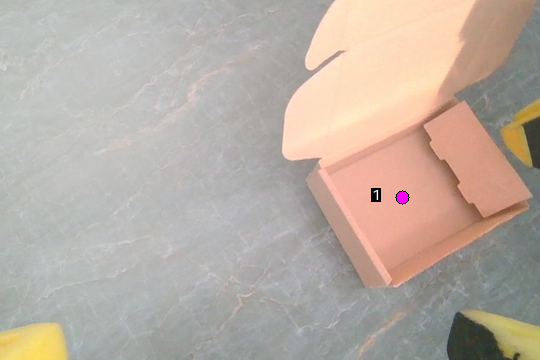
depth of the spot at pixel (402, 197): 346 mm.
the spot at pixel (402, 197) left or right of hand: Right.
